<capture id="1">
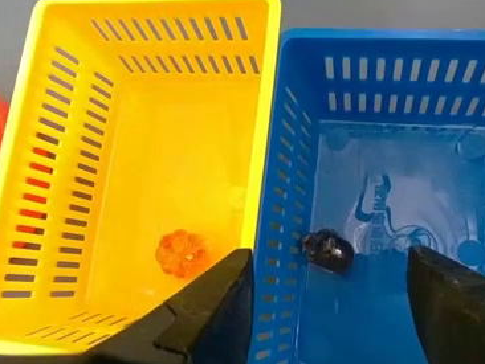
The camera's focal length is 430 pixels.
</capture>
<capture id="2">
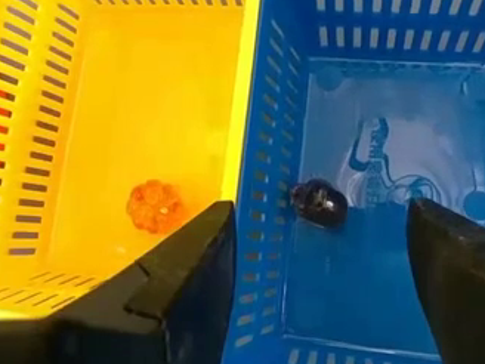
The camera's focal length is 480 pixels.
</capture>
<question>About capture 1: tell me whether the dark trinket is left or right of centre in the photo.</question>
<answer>right</answer>
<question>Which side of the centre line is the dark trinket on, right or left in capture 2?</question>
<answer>right</answer>
